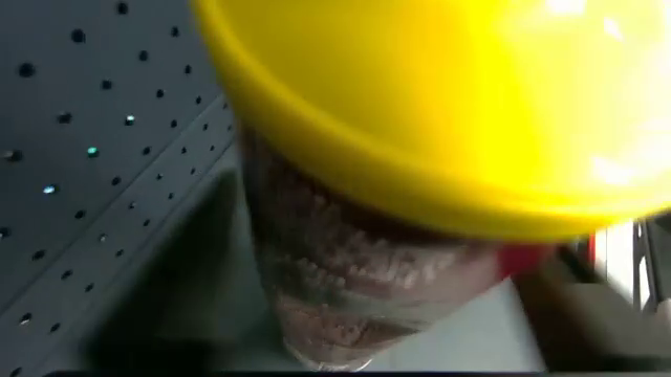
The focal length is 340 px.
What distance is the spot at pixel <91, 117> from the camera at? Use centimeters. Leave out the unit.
17.8
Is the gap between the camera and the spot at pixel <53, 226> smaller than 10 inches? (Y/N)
Y
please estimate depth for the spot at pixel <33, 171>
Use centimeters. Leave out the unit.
15.9
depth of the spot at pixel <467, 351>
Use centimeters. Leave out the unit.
21.4
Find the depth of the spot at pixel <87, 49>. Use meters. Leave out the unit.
0.164
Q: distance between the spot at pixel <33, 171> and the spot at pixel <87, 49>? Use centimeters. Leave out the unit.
6.3
